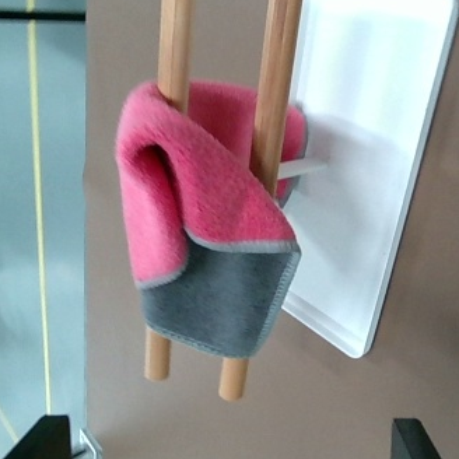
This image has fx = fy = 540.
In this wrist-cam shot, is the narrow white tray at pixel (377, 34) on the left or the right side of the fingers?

Right

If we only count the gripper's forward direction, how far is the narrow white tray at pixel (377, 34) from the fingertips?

163 millimeters

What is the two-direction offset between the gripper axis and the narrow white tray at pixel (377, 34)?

Right 73 millimeters / up 158 millimeters

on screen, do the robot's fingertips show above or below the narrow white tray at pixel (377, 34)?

Below

